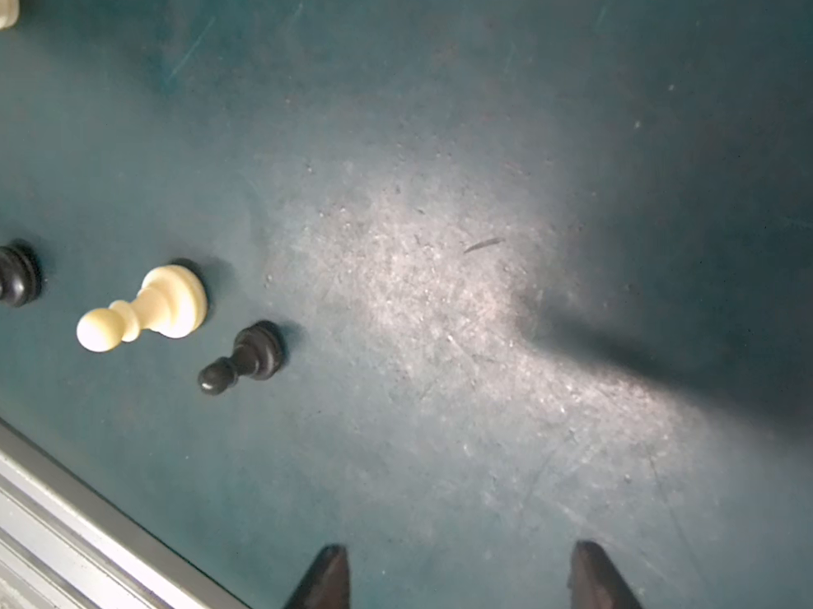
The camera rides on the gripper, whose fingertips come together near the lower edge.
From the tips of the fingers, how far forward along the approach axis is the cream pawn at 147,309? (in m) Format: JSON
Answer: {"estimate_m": 0.079}
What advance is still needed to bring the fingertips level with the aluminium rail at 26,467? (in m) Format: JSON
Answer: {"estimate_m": 0.111}
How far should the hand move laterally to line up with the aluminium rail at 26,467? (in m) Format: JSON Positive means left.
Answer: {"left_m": 0.177}
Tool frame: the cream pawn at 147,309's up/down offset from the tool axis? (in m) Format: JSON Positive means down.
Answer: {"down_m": -0.004}
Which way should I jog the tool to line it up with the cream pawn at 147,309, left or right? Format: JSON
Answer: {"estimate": "left"}
